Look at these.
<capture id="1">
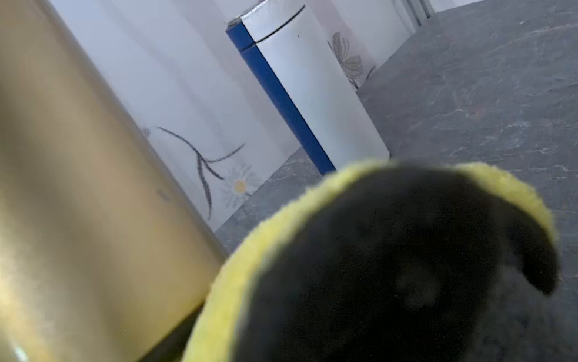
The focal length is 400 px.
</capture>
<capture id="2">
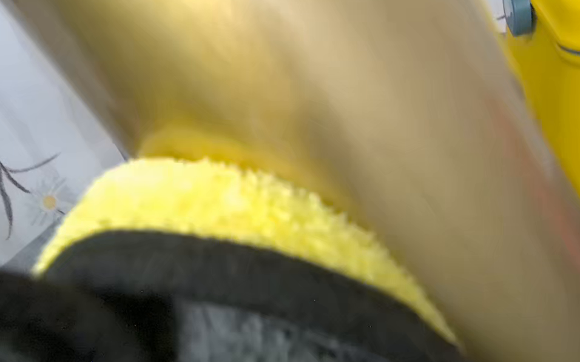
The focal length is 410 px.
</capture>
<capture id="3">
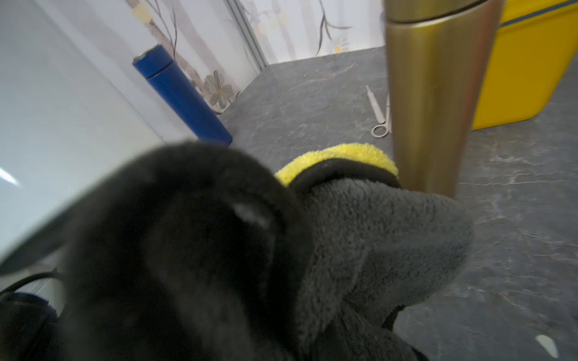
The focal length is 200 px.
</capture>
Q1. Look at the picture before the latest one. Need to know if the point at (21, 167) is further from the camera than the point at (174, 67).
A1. Yes.

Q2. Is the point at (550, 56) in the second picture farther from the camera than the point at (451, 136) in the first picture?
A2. No.

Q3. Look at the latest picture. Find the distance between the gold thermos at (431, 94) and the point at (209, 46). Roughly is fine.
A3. 27 inches.

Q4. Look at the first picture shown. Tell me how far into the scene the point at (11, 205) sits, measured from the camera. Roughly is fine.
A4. 3 inches.

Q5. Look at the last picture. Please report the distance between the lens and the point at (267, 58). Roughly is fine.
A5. 30 inches.

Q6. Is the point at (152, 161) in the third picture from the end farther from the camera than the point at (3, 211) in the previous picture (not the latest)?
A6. No.

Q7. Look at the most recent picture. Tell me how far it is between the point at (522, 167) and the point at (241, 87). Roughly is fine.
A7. 29 inches.

